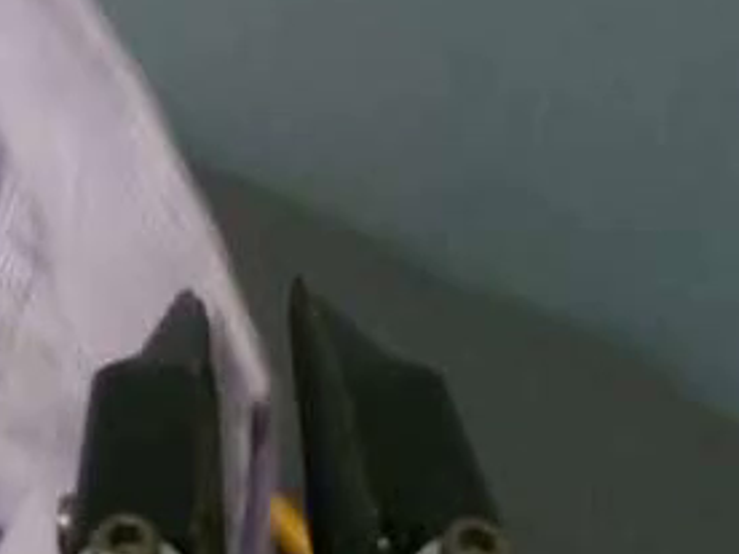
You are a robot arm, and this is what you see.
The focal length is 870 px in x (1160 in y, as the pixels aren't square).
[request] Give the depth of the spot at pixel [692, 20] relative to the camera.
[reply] Depth: 0.427 metres.
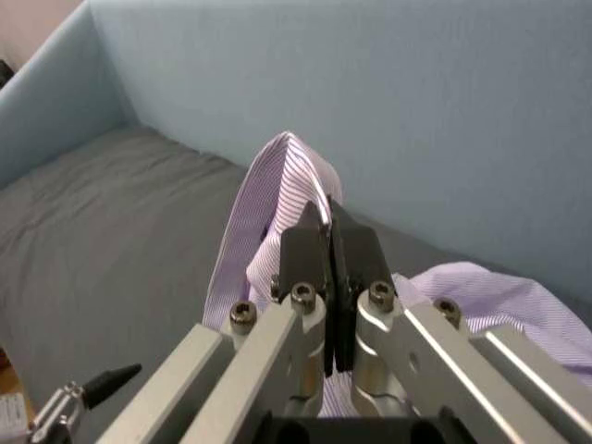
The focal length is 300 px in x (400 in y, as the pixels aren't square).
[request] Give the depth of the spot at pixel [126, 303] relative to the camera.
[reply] Depth: 0.579 metres.
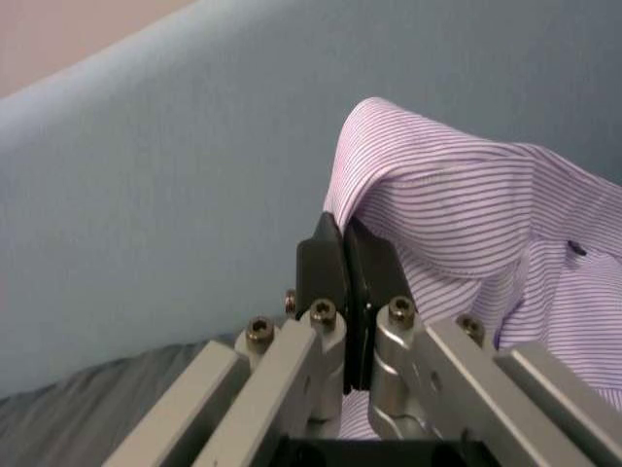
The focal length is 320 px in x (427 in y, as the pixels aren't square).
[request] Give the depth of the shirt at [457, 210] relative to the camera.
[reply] Depth: 0.128 metres.
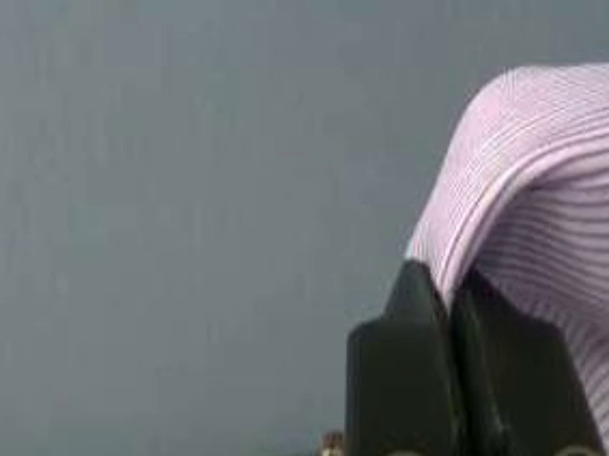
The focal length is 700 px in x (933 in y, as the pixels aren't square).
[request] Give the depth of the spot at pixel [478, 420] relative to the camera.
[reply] Depth: 0.103 metres.
